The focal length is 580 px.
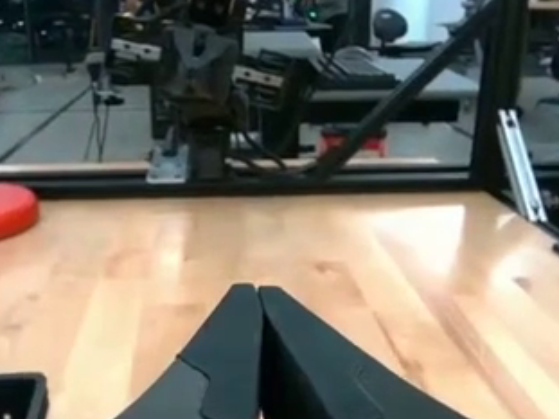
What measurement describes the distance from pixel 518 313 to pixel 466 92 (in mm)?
611

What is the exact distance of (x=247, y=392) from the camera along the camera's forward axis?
0.216 ft

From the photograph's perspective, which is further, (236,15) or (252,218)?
(252,218)

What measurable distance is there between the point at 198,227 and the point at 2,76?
183.37 inches

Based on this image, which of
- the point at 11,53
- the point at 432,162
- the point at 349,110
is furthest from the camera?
the point at 11,53

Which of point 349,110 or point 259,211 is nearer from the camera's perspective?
point 259,211

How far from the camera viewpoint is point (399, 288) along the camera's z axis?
538 mm

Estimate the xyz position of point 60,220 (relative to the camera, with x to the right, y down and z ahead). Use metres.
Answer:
(-0.263, 0.013, 0.671)

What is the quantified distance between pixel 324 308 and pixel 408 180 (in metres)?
0.35

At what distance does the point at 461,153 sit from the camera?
38.37 inches

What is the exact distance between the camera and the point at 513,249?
0.63 metres

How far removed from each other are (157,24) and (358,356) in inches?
21.43

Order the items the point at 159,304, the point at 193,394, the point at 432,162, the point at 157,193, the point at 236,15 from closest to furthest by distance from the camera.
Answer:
the point at 193,394, the point at 159,304, the point at 236,15, the point at 157,193, the point at 432,162

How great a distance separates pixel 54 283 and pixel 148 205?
0.732ft

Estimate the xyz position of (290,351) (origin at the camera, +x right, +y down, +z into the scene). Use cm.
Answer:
(0.1, 1.9, 7.9)

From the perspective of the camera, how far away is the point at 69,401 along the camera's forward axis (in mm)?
366

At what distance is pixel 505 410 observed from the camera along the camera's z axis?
0.38 meters

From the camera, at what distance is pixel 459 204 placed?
0.76 metres

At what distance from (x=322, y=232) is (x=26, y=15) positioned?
15.266 feet

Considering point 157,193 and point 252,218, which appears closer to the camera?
point 252,218

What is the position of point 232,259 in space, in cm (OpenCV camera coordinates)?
(-4.8, 5.0, 58.0)

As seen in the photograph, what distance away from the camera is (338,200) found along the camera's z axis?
0.76 m

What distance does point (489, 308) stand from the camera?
509 mm
